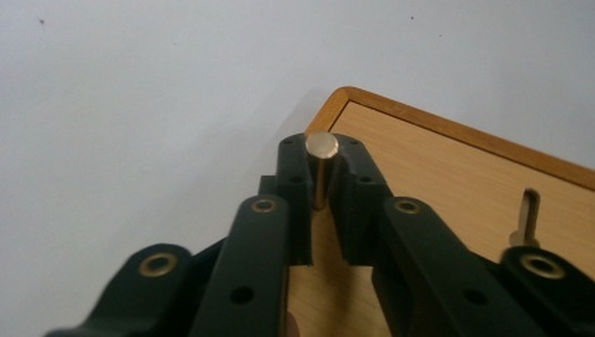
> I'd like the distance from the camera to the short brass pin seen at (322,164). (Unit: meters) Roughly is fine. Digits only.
0.09
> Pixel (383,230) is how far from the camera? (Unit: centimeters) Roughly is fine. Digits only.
7
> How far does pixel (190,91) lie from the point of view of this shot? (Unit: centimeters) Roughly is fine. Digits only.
14
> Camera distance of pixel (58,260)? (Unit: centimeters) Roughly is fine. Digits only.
11
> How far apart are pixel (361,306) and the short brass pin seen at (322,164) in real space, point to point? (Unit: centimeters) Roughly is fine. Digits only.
4
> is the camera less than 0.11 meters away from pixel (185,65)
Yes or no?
no
